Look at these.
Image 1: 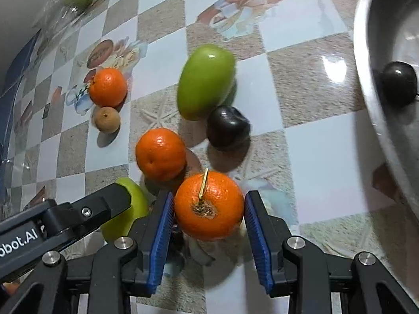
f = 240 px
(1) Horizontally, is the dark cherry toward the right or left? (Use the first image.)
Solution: Right.
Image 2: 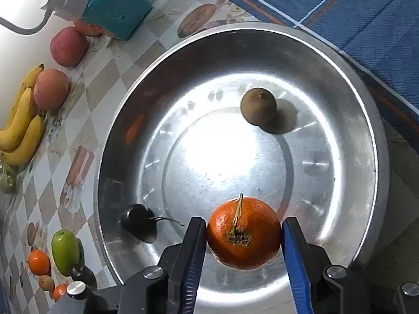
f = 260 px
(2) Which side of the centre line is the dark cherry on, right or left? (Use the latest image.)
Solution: Left.
